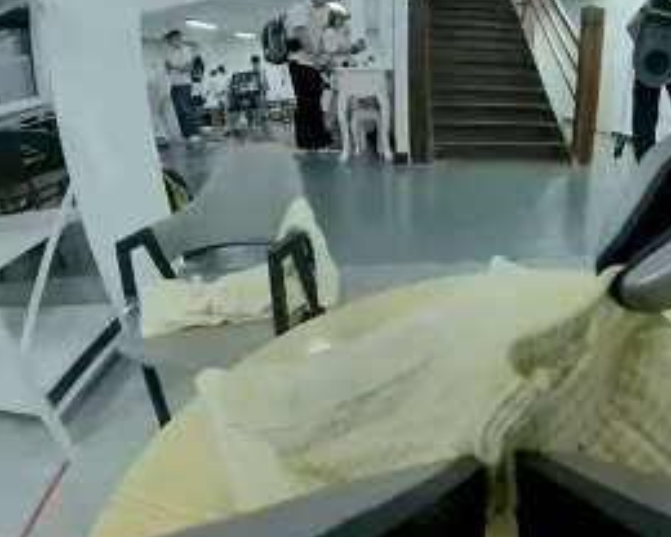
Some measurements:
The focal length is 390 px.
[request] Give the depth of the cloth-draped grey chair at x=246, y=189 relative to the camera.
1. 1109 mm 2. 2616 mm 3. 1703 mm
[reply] 1
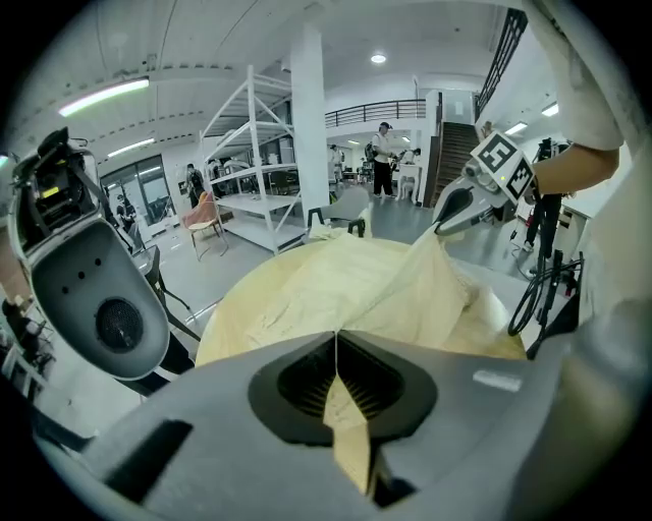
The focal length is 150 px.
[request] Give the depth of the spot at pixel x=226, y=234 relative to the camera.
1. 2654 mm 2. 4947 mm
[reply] 1
